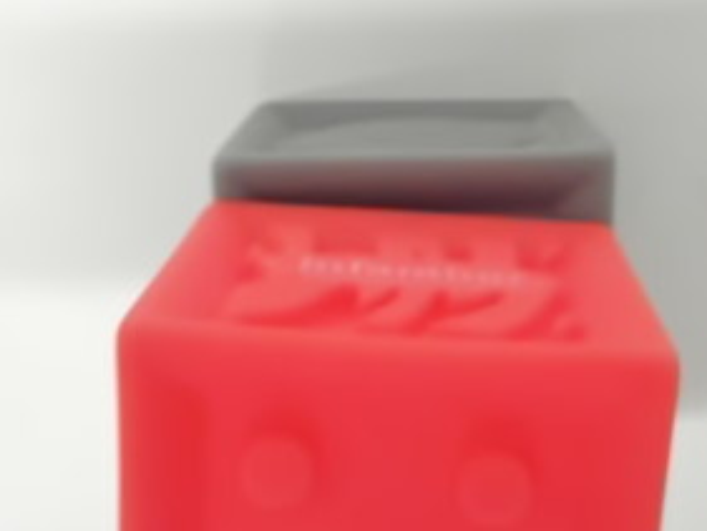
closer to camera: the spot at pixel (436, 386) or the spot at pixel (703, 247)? the spot at pixel (436, 386)
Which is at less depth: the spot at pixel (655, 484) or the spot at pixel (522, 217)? the spot at pixel (655, 484)
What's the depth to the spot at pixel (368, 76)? 219 mm
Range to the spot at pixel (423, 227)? 165 mm
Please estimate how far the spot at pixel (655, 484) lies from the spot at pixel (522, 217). 55 mm
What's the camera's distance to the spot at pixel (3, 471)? 241 mm
